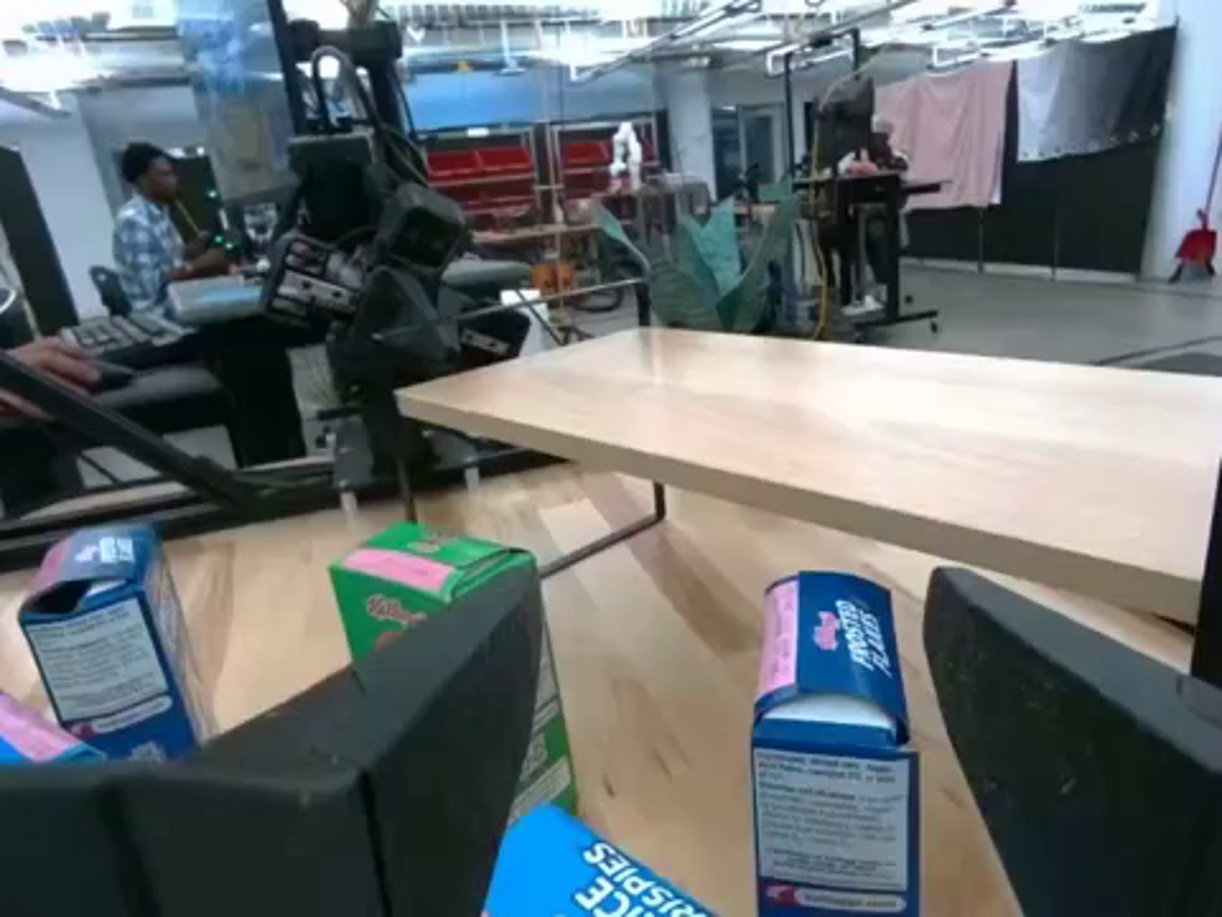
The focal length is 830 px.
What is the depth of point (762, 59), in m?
4.014
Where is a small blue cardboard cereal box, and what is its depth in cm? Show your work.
Position in the image: (836, 760)
Opposite edges: (752, 743), (907, 743)
Apparent size = 907 - 752 = 155 px
Actual size: about 3.8 cm
Distance = focal length * actual size / apparent size = 830 * 3.8 / 155 = 20.3 cm
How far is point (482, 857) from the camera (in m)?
0.083
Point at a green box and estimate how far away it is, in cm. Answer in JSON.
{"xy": [411, 571], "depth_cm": 30.2}
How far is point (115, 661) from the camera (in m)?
0.314
